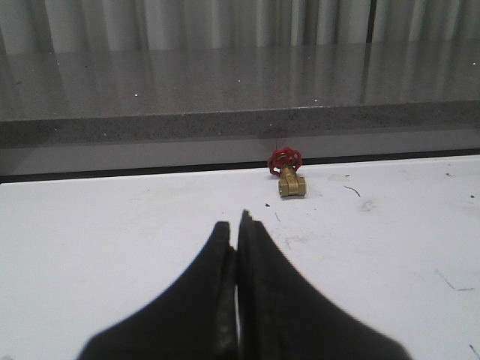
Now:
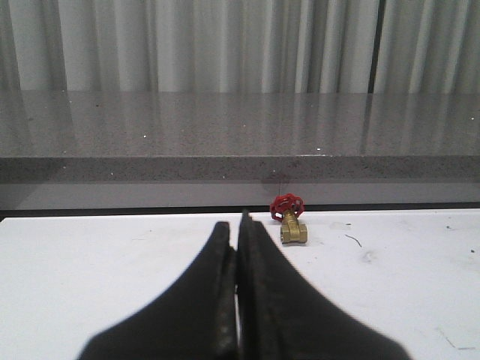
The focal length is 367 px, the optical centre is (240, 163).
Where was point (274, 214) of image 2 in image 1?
[272, 169]
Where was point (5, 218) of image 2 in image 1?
[2, 184]
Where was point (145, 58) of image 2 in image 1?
[132, 15]
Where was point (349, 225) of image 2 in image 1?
[347, 176]
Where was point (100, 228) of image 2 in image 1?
[98, 189]
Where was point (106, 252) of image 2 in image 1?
[105, 212]
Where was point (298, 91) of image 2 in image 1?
[294, 44]
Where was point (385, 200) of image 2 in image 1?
[384, 150]
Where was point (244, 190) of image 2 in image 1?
[241, 146]
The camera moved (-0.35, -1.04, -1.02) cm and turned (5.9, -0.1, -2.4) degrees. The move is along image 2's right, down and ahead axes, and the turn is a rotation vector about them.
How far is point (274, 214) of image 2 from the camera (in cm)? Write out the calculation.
Match in image 1: (272, 169)
Lens distortion: small
Without the rotation = (272, 169) rotated by (-5.9, 0.1, 2.4) degrees = (272, 208)
Shift in y = 208 - 214 = -6 px, too small to triangulate
Estimated depth: about 55.2 cm
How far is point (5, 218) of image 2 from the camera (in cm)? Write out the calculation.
Match in image 1: (2, 184)
Lens distortion: small
Without the rotation = (2, 184) rotated by (-5.9, 0.1, 2.4) degrees = (-1, 212)
Shift in x = -1 - 5 = -6 px, too small to triangulate
Estimated depth: about 56.0 cm
